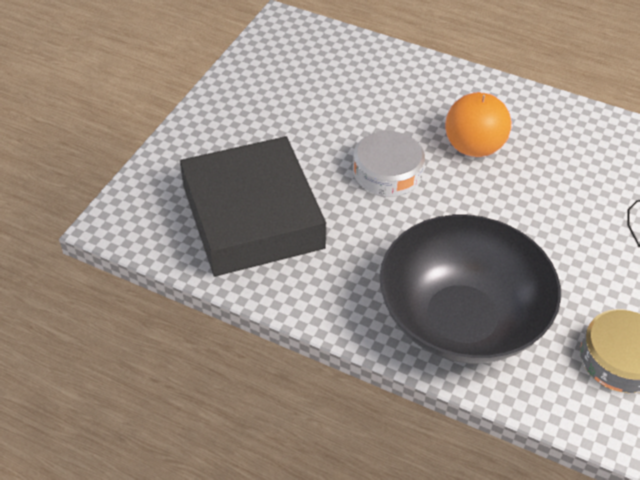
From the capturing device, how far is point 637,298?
3.364 ft

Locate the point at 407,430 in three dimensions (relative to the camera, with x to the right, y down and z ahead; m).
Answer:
(0.161, 0.349, 1.721)

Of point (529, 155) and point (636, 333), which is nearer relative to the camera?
point (636, 333)

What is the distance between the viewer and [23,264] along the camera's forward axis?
77.11 inches

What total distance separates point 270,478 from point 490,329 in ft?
2.584

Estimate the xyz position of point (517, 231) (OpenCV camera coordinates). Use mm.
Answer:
(212, -9, 1006)

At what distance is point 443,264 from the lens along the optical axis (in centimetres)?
103.4

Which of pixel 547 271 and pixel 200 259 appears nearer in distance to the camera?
pixel 547 271

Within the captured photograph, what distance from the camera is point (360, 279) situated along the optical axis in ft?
3.402

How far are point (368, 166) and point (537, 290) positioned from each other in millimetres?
248

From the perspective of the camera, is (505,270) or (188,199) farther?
(188,199)

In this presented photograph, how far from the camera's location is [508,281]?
1.019 m

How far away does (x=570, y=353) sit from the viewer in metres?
0.978

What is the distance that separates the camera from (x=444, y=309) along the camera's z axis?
1.007 meters

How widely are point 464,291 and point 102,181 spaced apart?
4.213 ft

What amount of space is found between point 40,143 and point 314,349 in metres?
1.410

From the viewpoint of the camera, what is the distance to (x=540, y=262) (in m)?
0.993
